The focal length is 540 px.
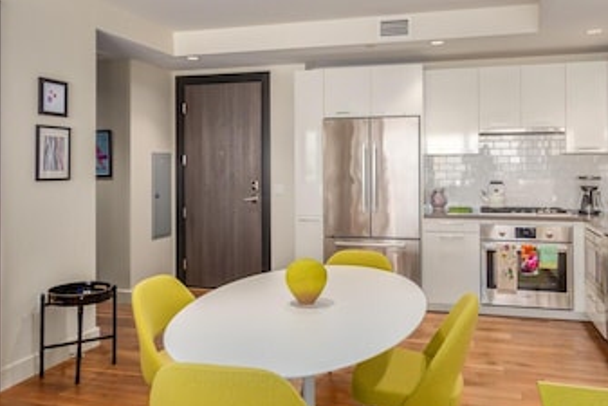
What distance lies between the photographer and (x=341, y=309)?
2.34 metres

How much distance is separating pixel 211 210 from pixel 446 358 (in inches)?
167

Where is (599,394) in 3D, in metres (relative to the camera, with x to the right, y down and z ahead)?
(1.75, 1.12, 3.34)

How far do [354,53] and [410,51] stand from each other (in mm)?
524

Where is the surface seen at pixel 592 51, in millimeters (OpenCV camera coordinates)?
(2708, -1428, 4979)

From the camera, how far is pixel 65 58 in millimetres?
3755

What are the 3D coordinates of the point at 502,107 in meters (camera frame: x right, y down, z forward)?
(1.85, -0.90, 4.99)

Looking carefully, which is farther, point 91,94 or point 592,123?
point 592,123

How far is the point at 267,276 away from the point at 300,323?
3.11ft

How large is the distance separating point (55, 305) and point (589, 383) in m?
3.42

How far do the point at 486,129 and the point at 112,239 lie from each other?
12.7 ft

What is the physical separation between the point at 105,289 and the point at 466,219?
3.06 m

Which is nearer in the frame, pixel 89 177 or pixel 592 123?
pixel 89 177

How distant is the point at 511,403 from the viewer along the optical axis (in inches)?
128

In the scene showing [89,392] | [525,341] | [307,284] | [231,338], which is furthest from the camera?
[525,341]

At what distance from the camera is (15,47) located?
335 cm

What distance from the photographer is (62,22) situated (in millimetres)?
3715

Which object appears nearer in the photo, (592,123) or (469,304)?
(469,304)

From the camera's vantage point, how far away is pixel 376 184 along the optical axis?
5072 millimetres

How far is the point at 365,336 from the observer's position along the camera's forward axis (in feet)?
6.51

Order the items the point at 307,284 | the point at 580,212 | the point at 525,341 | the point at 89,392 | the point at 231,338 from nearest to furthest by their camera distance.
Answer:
the point at 231,338 < the point at 307,284 < the point at 89,392 < the point at 525,341 < the point at 580,212

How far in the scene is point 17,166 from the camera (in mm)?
3419

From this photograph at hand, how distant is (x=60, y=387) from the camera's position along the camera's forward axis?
11.6 feet
